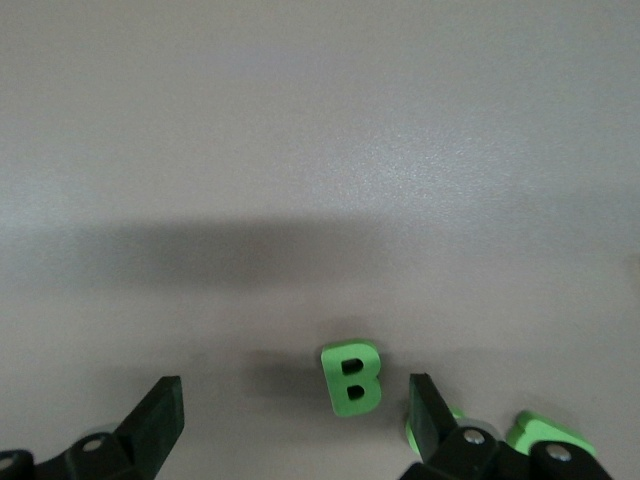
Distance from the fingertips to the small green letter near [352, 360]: 0.026 m.
